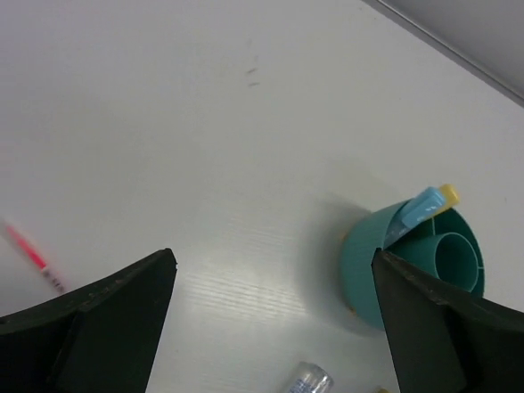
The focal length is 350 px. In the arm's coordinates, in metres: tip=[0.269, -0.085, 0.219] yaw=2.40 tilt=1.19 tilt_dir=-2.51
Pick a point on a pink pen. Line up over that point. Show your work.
Pink pen: pixel (24, 245)
Where the gripper would land: (180, 288)
Offset right in the picture ≈ -0.130 m
Offset up in the picture ≈ 0.032 m
Picture right, in the arm's axes = (cos(yaw), sin(yaw)) = (cos(2.40), sin(2.40)) = (-0.737, 0.675)
Picture up, in the arm's axes = (-sin(yaw), cos(yaw)) = (-0.675, -0.737)
Move = offset right × picture right + offset up × picture up = -0.130 × (-0.737, 0.675) + 0.032 × (-0.675, -0.737) = (0.074, -0.111) m
New position = tip + move = (0.269, -0.085) + (0.074, -0.111) = (0.343, -0.196) m
Length of the move = √(0.074² + (-0.111)²) = 0.133 m
Lined up already (within 0.02 m)? 0.133 ≥ 0.02, so no
